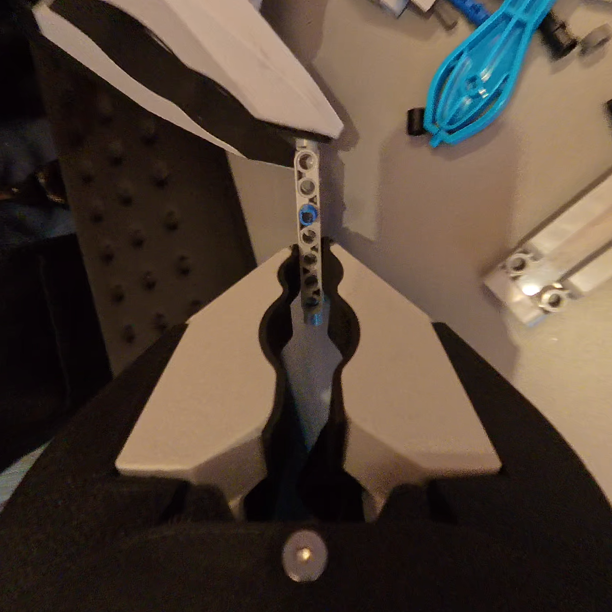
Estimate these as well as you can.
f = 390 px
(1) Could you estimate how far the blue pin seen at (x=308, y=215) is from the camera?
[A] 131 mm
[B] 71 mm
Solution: [A] 131 mm
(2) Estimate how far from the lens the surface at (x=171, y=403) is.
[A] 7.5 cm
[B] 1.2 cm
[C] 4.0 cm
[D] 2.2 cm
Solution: [A] 7.5 cm
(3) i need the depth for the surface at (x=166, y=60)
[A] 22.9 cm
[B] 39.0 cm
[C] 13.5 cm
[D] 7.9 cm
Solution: [C] 13.5 cm
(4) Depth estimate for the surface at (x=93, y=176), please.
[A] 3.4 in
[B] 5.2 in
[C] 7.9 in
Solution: [C] 7.9 in
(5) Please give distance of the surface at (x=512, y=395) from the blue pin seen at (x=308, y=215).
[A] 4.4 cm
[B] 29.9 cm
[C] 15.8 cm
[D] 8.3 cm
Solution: [D] 8.3 cm
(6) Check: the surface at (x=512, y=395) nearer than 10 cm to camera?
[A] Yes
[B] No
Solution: [A] Yes
